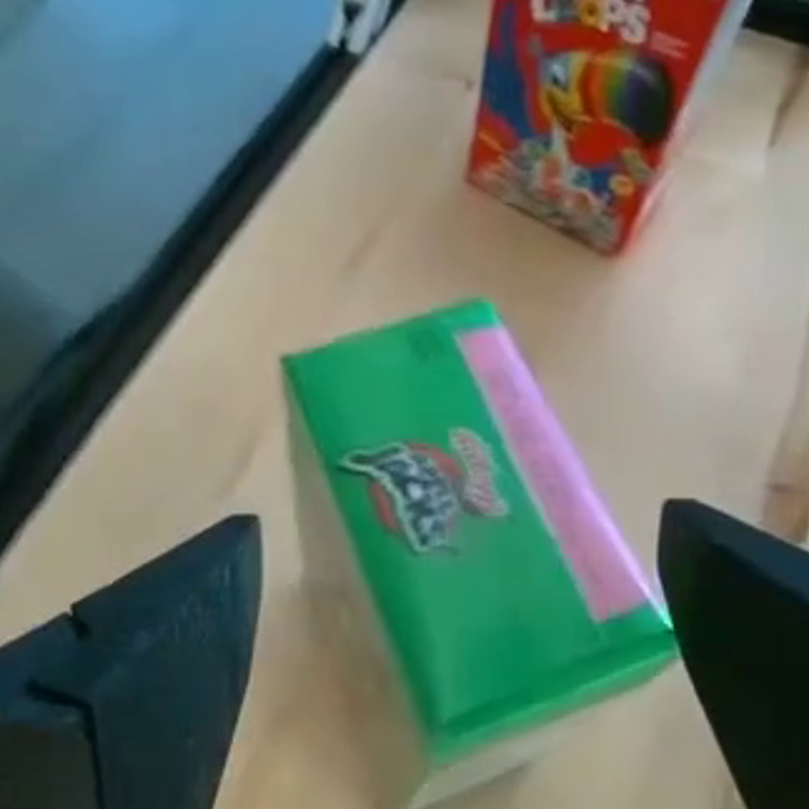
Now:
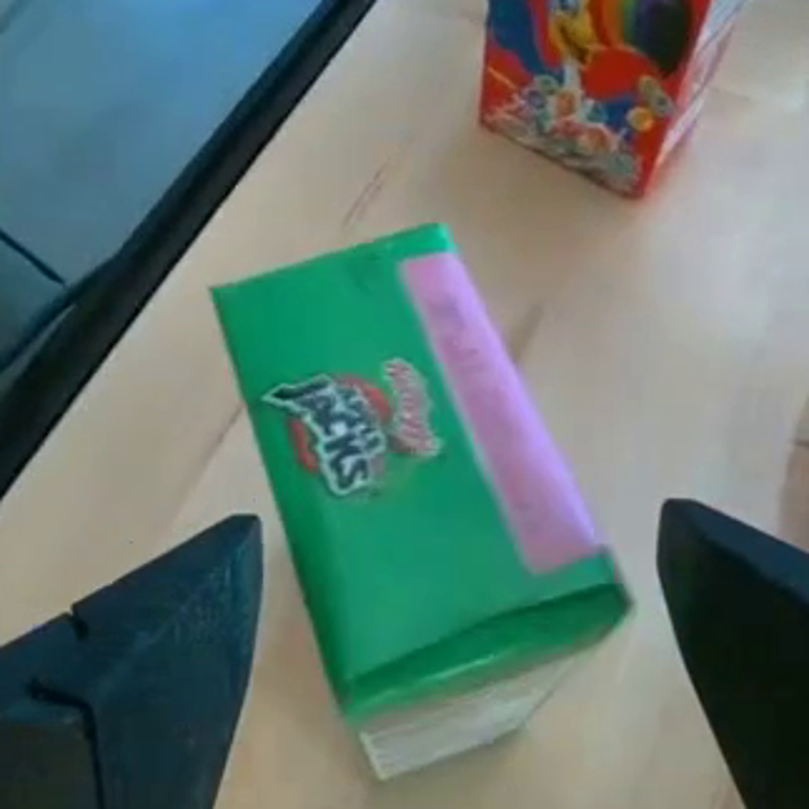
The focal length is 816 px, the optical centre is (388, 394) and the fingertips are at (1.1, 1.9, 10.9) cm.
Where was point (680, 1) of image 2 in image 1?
[663, 84]
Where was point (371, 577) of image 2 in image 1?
[455, 627]
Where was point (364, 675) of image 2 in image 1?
[456, 717]
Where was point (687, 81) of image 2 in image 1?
[666, 154]
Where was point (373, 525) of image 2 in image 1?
[452, 579]
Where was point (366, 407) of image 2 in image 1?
[438, 471]
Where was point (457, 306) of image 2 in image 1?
[512, 379]
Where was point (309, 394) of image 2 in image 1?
[384, 459]
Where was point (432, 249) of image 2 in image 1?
[482, 323]
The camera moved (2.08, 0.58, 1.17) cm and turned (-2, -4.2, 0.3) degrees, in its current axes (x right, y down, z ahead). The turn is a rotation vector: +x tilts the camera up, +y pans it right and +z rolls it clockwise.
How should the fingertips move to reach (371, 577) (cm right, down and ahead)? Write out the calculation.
In image 1: (455, 627)
Lens distortion: small
Corrected for the turn = (455, 627) rotated by (2, 4.2, -0.3) degrees = (516, 598)
Shift in x = 516 − 371 = 145 px
Pixels from centre = 516 − 388 = 128 px
Depth = (focal length × move right − pixels from centre × move ahead) / shift = (816 × 2.08 − 128 × 1.17) / 145 = (1697.28 − 149.76) / 145 = 1547.52 / 145 = 10.7 cm
Right of the camera = (x − centre x) × depth / focal length = (371 − 388) × 10.7 / 816 = -0.2 cm
Down from the camera = (y − centre y) × depth / focal length = (577 − 394) × 10.7 / 816 = 2.4 cm
From the fingertips = (right, down, depth) − fingertips = (-0.2, 2.4, 10.7) − (1.1, 1.9, 10.9) = (-1.3, 0.5, -0.2) cm
Would the fingertips close on that exact spot? yes
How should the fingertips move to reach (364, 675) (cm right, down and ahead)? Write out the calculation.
In image 1: (456, 717)
Lens distortion: small
Corrected for the turn = (456, 717) rotated by (2, 4.2, -0.3) degrees = (517, 687)
Shift in x = 517 − 364 = 153 px
Pixels from centre = 517 − 388 = 129 px
Depth = (focal length × move right − pixels from centre × move ahead) / shift = (816 × 2.08 − 129 × 1.17) / 153 = (1697.28 − 150.93) / 153 = 1546.35 / 153 = 10.1 cm
Right of the camera = (x − centre x) × depth / focal length = (364 − 388) × 10.1 / 816 = -0.3 cm
Down from the camera = (y − centre y) × depth / focal length = (675 − 394) × 10.1 / 816 = 3.5 cm
From the fingertips = (right, down, depth) − fingertips = (-0.3, 3.5, 10.1) − (1.1, 1.9, 10.9) = (-1.4, 1.6, -0.8) cm
Would the fingertips close on that exact spot? maybe
